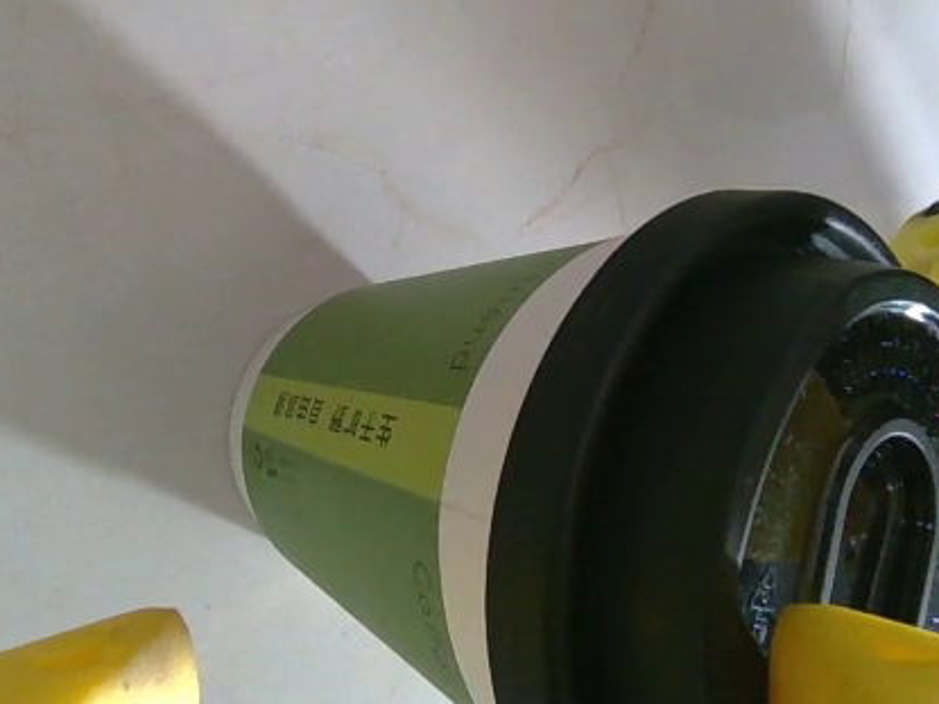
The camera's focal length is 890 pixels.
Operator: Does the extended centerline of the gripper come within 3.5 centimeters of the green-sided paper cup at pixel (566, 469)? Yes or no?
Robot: Yes.
